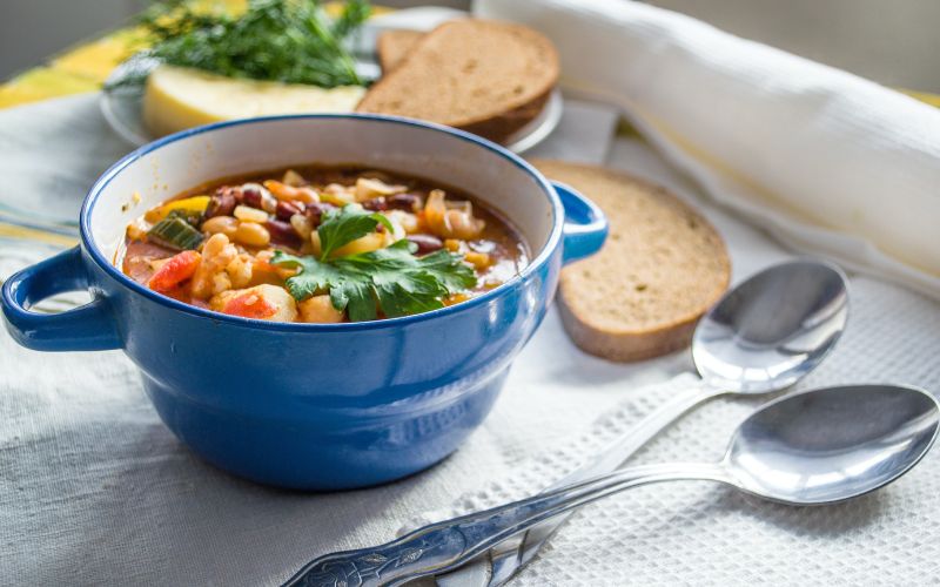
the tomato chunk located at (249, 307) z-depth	375 mm.
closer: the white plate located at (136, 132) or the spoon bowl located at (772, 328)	The spoon bowl.
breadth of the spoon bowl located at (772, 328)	36 mm.
